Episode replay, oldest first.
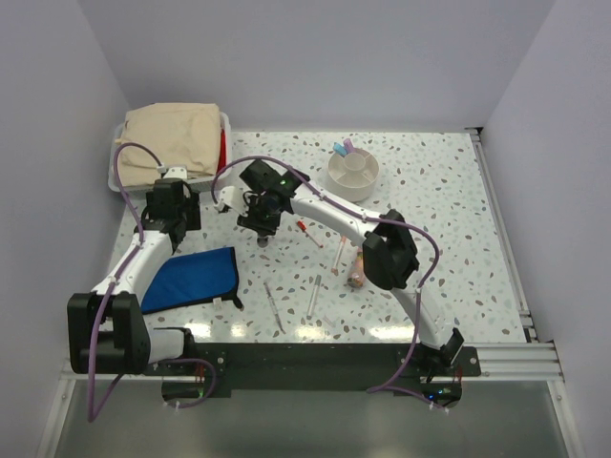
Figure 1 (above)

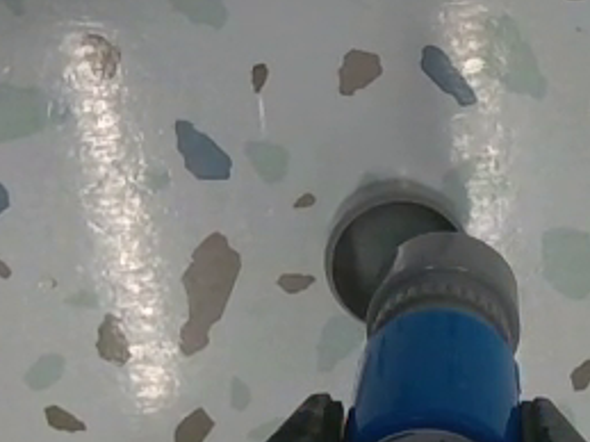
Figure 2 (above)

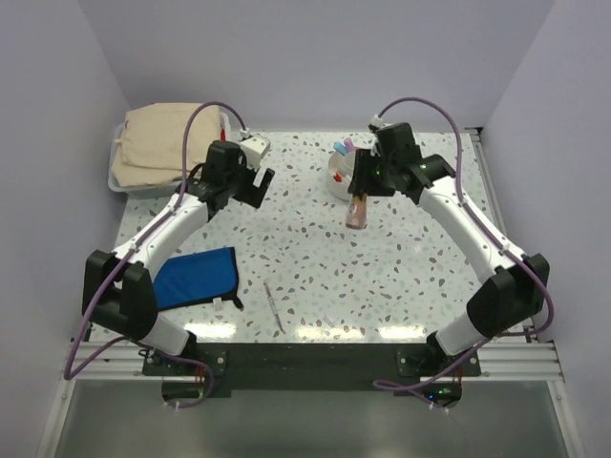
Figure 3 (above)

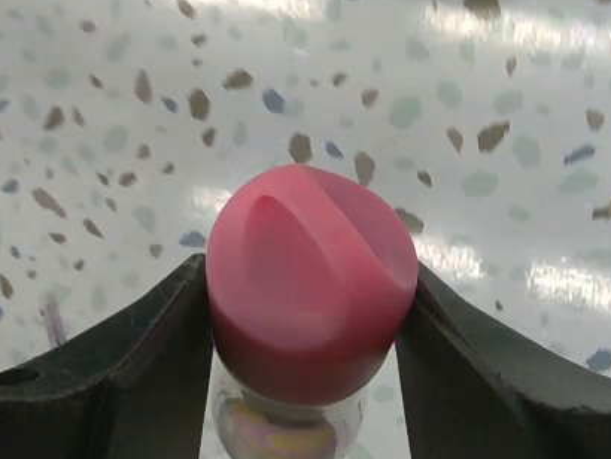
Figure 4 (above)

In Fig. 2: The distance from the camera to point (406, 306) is 15.2 cm.
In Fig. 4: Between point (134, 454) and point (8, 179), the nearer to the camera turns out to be point (134, 454).
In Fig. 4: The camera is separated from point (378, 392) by 37.8 cm.
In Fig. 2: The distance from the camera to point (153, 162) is 21.2 cm.
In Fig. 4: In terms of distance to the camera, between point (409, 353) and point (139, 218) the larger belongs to point (139, 218).
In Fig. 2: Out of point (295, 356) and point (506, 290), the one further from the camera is point (295, 356).
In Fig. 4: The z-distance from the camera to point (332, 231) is 10.7 cm.
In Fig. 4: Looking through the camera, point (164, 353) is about 9.2 cm away.
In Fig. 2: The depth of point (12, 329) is 22.5 cm.
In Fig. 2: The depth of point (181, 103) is 20.8 cm.
